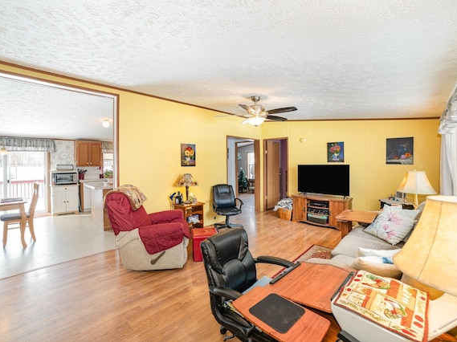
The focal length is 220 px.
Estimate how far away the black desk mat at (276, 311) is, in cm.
106.7
